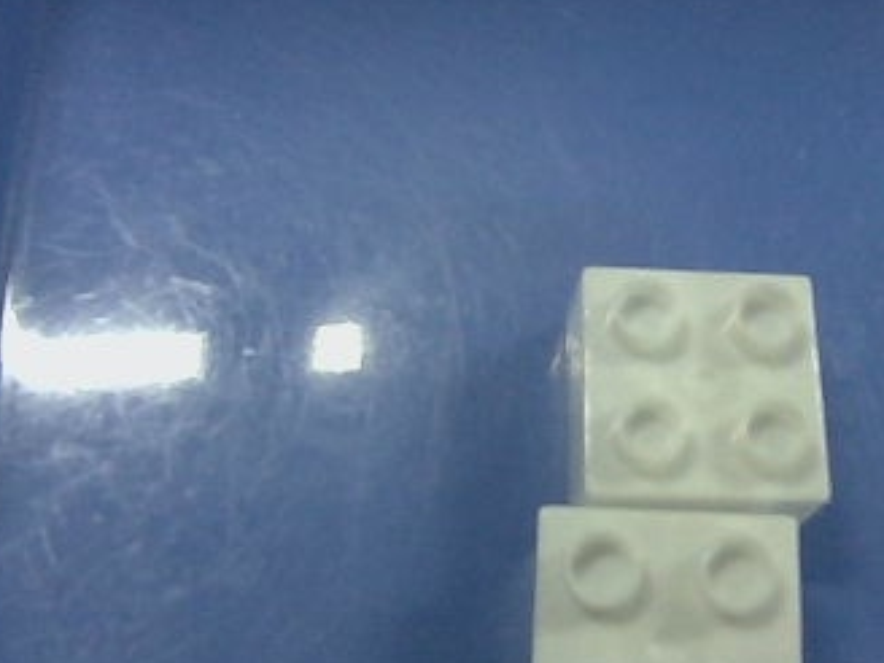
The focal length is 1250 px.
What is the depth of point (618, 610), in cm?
14.7
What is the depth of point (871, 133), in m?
0.21
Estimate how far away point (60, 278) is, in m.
0.18
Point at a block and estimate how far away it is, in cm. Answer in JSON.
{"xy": [667, 613], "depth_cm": 14.8}
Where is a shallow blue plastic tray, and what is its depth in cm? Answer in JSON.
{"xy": [235, 6], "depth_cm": 20.2}
